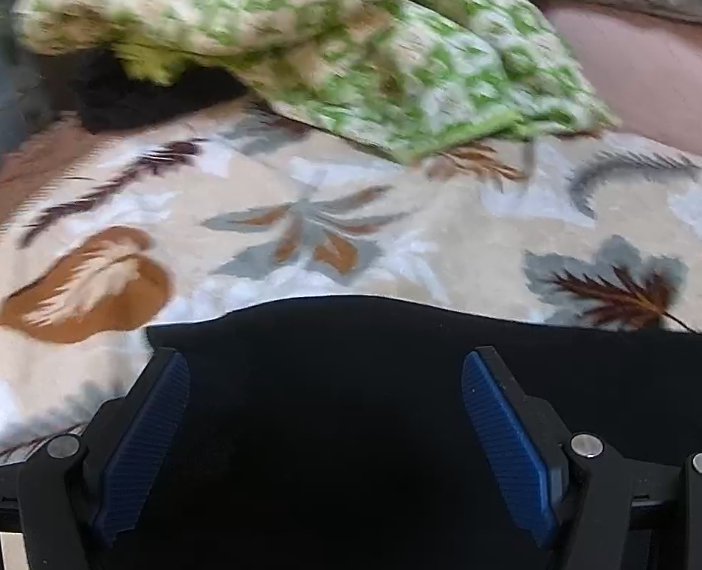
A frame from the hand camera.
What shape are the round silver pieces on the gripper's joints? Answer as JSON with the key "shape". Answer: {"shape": "circle"}
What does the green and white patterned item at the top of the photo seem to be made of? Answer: It seems to be made of soft fabric.
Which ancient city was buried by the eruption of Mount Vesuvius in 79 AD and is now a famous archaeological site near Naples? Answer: The city was Pompeii.
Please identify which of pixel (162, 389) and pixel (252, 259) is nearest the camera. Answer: pixel (162, 389)
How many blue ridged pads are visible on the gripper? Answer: There are two blue ridged pads.
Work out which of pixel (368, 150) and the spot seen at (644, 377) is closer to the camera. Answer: the spot seen at (644, 377)
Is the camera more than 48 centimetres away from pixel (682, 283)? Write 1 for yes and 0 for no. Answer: 0
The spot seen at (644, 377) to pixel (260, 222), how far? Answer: about 28.7 centimetres
